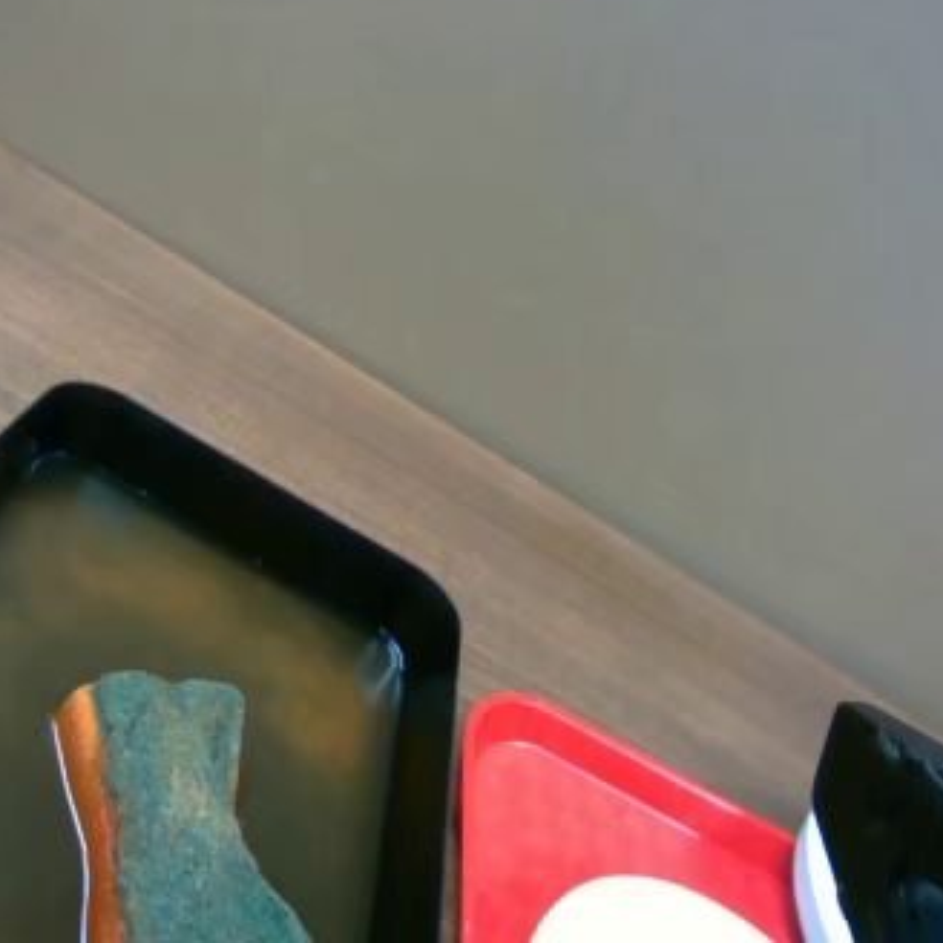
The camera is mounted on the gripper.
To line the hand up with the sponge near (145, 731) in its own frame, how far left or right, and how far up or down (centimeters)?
You'd move 6.0 cm to the left and 12.5 cm down.
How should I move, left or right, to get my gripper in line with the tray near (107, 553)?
Easy: left.
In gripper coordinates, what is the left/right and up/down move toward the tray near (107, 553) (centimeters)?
The sideways and vertical offset from the gripper's axis to the tray near (107, 553) is 9.6 cm to the left and 13.0 cm down.
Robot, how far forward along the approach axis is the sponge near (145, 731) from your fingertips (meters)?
0.132 m in the pointing direction.
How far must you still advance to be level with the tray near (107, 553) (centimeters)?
Still 23.2 cm.
